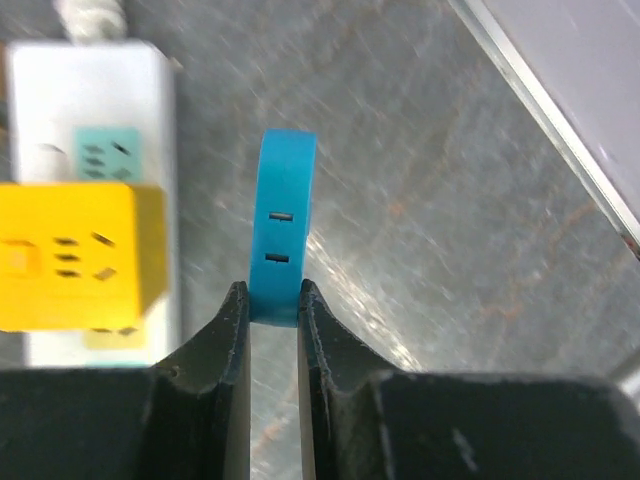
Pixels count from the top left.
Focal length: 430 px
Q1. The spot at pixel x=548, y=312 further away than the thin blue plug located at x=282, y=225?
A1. Yep.

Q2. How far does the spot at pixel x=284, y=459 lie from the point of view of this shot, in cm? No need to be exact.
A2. The camera is 28 centimeters from the spot at pixel x=284, y=459.

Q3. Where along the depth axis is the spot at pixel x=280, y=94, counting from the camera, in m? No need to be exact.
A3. The depth is 0.25 meters.

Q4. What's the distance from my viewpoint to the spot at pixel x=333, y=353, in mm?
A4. The camera is 86 millimeters from the spot at pixel x=333, y=353.

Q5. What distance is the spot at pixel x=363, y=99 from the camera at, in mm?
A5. I'd estimate 261 millimeters.

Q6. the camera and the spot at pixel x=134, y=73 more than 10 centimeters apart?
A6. Yep.

